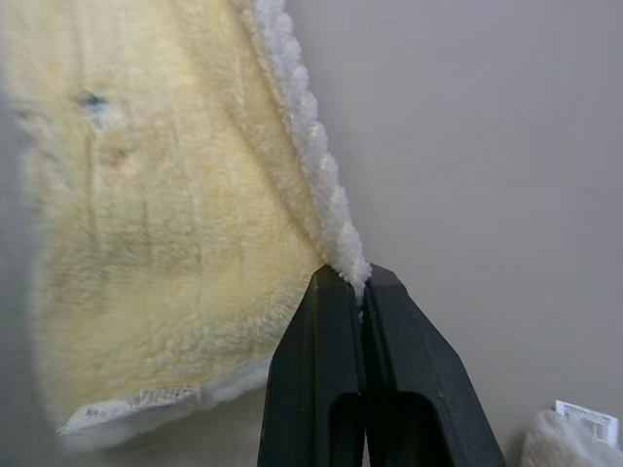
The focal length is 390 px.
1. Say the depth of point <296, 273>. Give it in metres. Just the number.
0.097
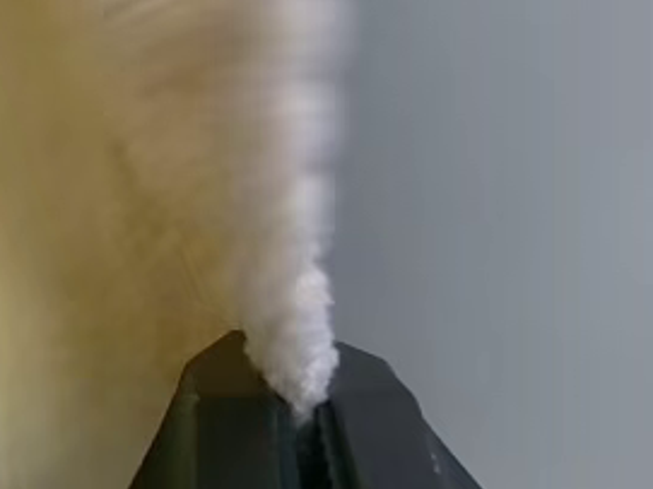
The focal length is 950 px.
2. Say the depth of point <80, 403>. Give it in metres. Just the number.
0.095
